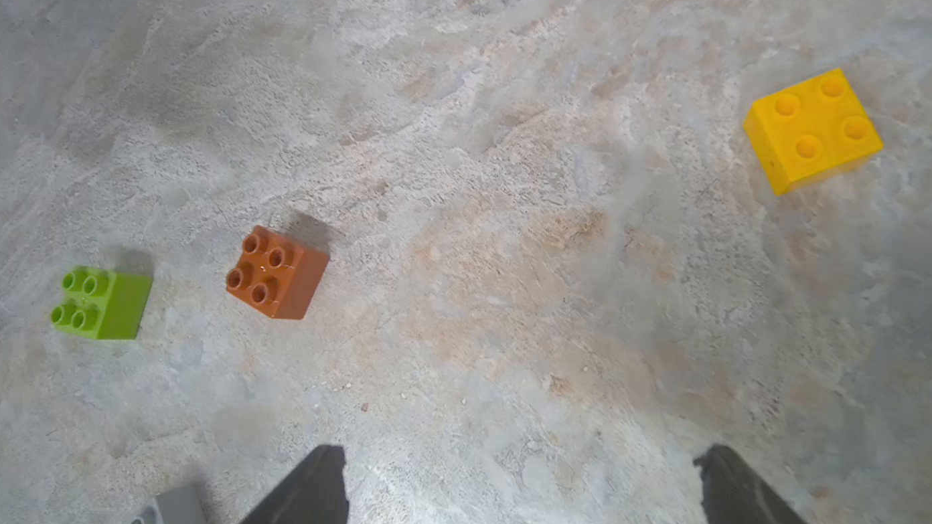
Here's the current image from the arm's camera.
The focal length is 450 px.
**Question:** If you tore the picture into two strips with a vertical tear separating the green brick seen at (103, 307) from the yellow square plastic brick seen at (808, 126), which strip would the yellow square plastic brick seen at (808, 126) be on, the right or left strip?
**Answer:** right

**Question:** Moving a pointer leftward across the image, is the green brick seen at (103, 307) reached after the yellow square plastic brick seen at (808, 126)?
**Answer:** yes

